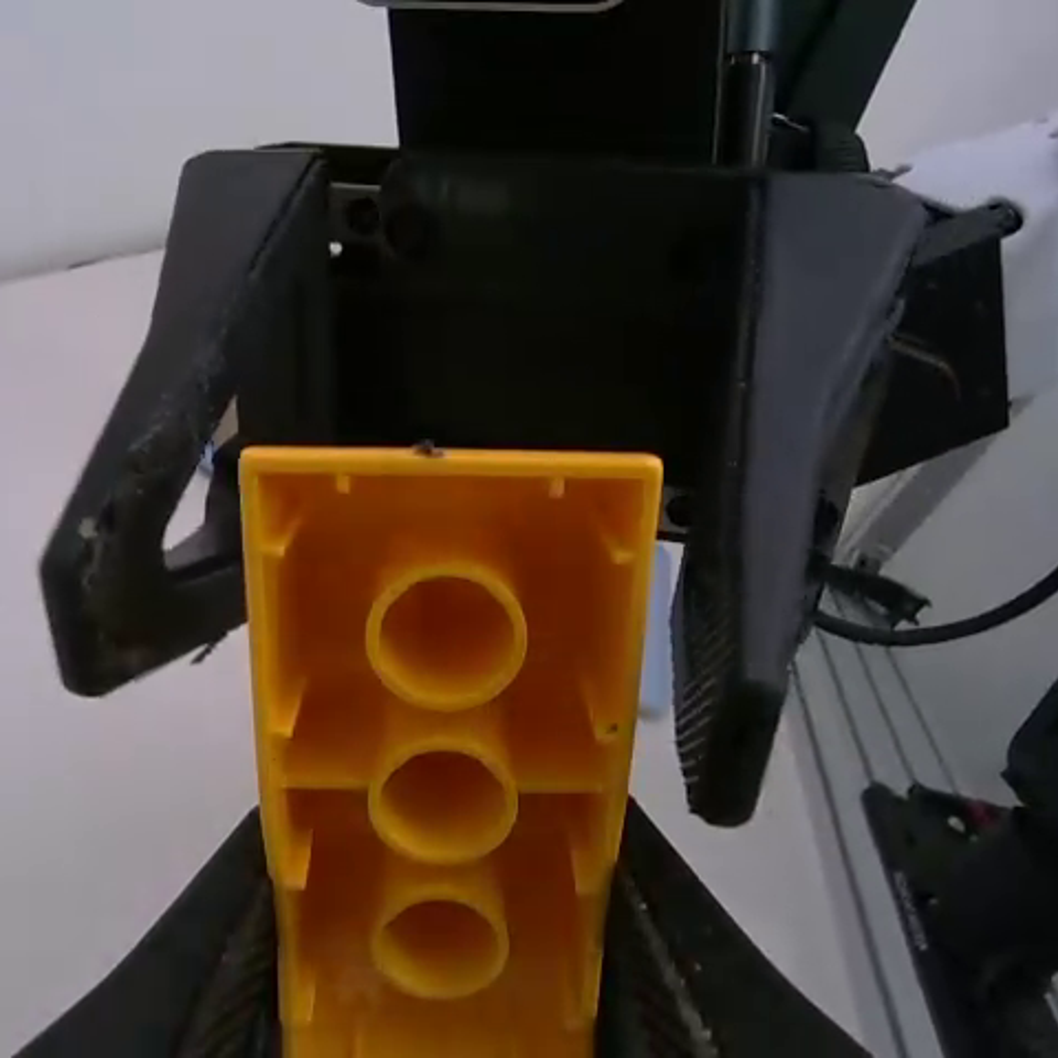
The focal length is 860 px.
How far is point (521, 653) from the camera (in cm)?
7.2
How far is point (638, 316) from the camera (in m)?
0.127
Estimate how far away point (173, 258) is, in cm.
10.4
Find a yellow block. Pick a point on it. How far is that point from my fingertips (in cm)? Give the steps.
Where the fingertips would meet: at (439, 849), depth ≈ 9.5 cm
Yellow block: at (448, 541), depth ≈ 7.4 cm
Ahead = object depth - fingertip depth = 7.4 - 9.5 = -2.1 cm
Right of the fingertips ≈ 0.1 cm
Down from the fingertips ≈ -3.4 cm
Total distance = sqrt(ahead^2 + right^2 + down^2) = sqrt((-2.1)^2 + 0.1^2 + (-3.4)^2) = 4.0 cm
